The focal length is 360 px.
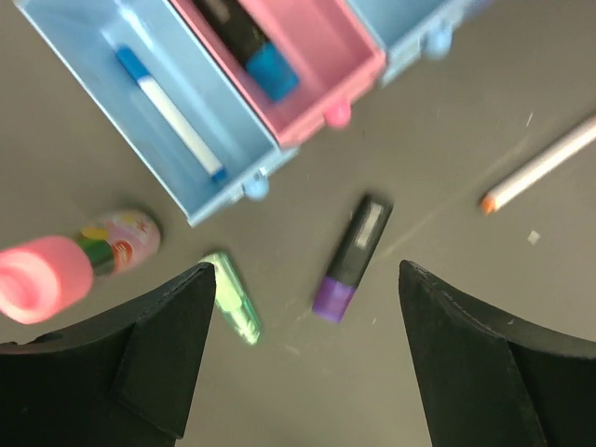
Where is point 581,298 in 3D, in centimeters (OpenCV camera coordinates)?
(22.4, 6.0, 28.8)

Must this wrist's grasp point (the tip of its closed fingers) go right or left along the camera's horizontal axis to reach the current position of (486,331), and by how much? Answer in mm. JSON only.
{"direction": "right", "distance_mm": 39}

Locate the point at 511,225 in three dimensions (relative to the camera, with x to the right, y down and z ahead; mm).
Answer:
(163, 1, 282)

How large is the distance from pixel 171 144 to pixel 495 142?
0.24m

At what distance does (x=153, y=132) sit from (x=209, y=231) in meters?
0.09

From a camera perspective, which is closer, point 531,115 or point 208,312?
point 208,312

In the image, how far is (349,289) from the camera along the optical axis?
286mm

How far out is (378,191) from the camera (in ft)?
0.94

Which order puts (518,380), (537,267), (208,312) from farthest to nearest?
(537,267), (208,312), (518,380)

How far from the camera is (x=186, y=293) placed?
0.12 m

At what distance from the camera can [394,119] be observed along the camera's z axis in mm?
274

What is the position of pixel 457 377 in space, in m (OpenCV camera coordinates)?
(0.039, 0.038, 0.090)

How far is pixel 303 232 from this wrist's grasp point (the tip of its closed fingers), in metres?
0.15

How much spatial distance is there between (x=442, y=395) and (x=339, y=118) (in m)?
0.17

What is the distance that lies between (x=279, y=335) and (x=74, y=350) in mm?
265

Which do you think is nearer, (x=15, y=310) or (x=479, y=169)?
(x=15, y=310)

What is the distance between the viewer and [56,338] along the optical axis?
7.5 centimetres

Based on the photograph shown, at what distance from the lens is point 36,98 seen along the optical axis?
0.29m

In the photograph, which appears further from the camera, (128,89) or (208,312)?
(128,89)

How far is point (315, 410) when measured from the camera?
12.92 inches

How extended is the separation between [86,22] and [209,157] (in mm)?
127

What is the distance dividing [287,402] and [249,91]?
267mm

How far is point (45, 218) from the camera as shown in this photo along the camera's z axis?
1.024ft

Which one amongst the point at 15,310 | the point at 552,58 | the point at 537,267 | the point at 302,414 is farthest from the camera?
the point at 302,414

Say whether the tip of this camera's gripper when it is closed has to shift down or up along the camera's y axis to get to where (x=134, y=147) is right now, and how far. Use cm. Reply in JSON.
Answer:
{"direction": "up", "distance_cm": 6.7}

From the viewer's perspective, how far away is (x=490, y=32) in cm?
25.7

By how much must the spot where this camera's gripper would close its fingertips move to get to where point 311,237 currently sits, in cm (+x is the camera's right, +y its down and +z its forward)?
(0.6, -0.9, 14.8)
